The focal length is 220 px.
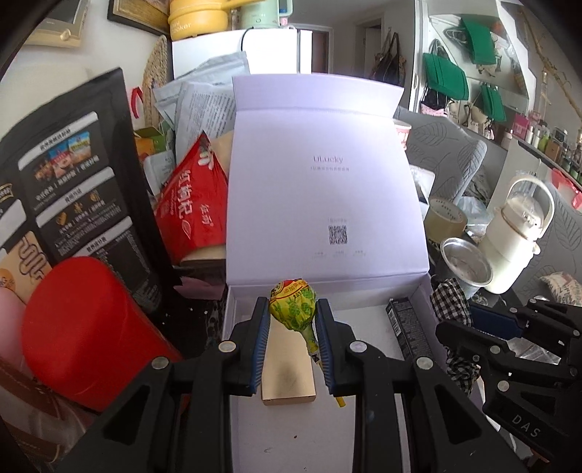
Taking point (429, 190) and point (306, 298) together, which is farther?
point (429, 190)

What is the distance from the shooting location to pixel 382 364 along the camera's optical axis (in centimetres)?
6.6

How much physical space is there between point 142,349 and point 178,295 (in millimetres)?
145

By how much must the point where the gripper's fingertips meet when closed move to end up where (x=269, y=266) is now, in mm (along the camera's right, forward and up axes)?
(-19, 83, 15)

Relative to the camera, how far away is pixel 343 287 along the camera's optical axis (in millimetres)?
223

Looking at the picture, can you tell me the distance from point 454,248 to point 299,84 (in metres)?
0.323

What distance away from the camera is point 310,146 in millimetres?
243

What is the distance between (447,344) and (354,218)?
155 millimetres

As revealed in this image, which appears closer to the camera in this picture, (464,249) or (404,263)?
(404,263)

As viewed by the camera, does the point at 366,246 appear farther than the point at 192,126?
No

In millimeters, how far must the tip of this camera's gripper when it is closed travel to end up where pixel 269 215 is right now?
115

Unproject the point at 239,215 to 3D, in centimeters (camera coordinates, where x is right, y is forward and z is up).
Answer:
(-5.1, 22.1, 3.1)

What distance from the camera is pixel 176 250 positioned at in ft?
0.732

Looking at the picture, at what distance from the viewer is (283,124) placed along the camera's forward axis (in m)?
0.248

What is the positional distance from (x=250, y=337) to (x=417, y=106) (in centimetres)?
197.9

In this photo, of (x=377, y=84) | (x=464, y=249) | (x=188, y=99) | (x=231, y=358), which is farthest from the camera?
(x=188, y=99)

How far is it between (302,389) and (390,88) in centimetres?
35.3

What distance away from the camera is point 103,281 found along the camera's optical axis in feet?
0.319

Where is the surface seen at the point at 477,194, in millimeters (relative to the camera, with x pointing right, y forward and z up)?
(1541, 1309, 424)

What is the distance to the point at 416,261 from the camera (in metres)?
0.223

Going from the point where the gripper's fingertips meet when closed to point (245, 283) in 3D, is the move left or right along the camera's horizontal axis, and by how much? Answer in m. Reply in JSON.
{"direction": "left", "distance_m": 0.042}

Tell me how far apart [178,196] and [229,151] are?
8.1cm

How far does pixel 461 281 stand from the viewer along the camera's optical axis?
21.9 centimetres

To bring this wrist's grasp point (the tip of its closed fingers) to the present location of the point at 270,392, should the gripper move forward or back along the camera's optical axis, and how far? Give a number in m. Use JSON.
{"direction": "forward", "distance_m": 0.019}

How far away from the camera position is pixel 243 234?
0.218 metres

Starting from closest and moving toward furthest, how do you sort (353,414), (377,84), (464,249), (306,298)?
1. (306,298)
2. (353,414)
3. (377,84)
4. (464,249)

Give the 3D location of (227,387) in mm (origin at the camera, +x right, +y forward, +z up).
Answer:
(-22, 66, -50)
